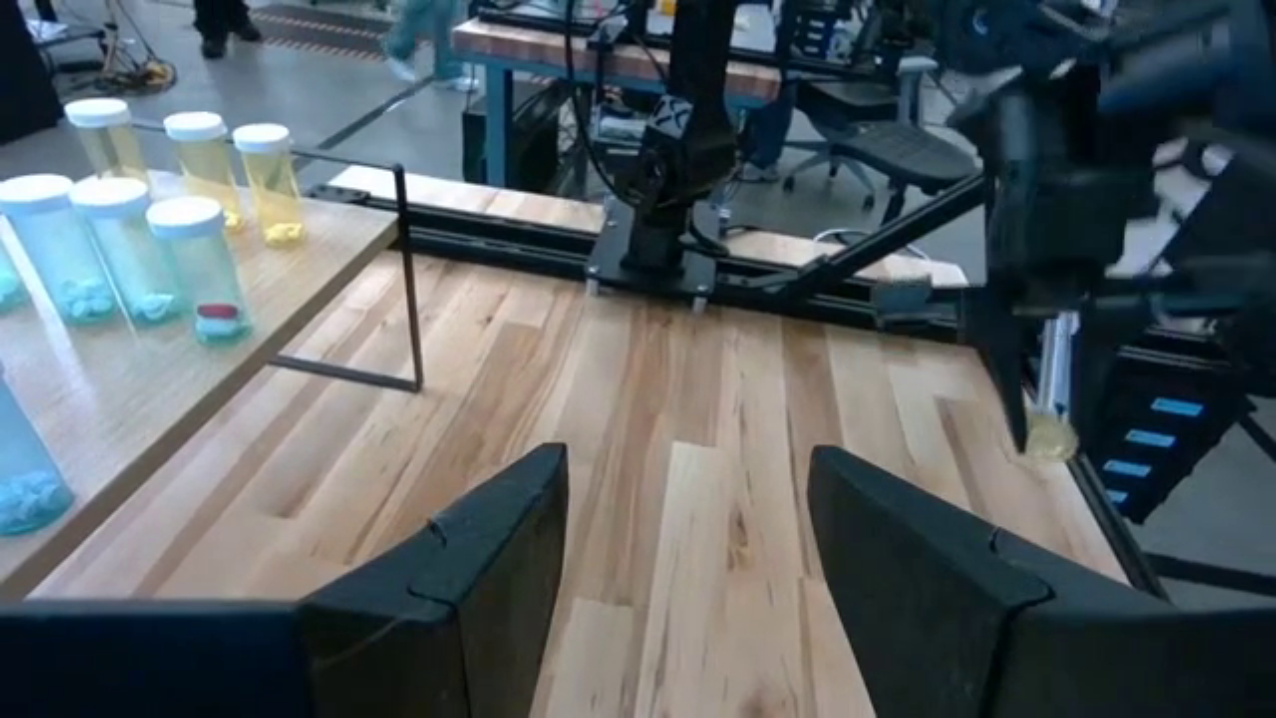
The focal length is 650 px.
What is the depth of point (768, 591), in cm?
38.9
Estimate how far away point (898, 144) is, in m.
2.08
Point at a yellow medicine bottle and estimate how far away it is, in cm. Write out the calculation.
Location: (192, 128)
Opposite edges: (184, 179), (229, 163)
Apparent span = √((229 - 184)² + (179 - 163)²) = 48 px
Physical span ≈ 2.5 cm
Distance from the camera = focal length · physical span / apparent span = 650 · 2.5 / 48 = 33.9 cm
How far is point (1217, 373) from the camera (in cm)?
60.5
